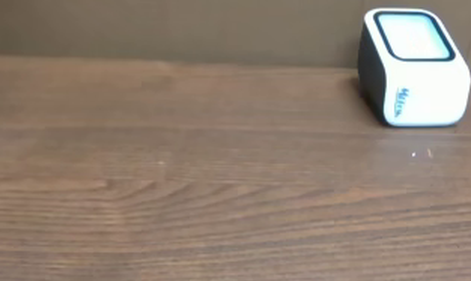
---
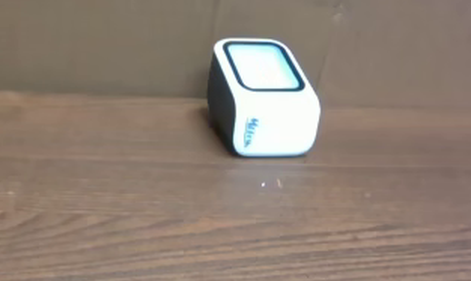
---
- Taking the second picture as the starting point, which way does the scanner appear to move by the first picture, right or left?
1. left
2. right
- 2
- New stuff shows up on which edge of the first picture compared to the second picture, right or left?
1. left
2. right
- 1
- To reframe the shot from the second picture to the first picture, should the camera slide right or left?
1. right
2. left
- 2
